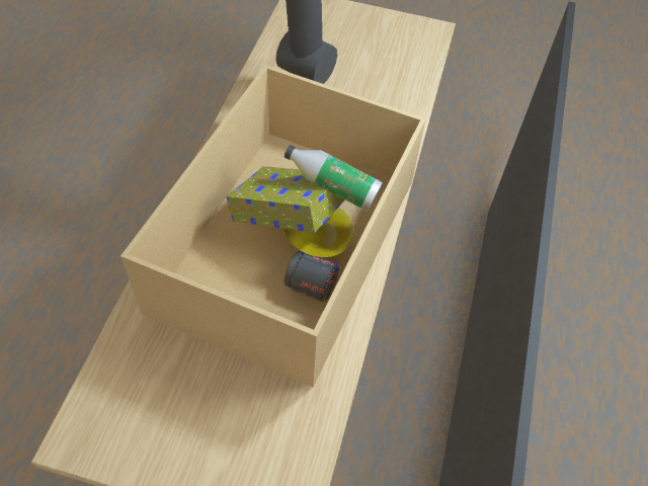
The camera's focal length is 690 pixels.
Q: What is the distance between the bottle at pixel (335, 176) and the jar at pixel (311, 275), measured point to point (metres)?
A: 0.21
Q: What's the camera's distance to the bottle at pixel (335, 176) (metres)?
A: 1.41
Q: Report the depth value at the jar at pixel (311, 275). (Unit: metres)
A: 1.44
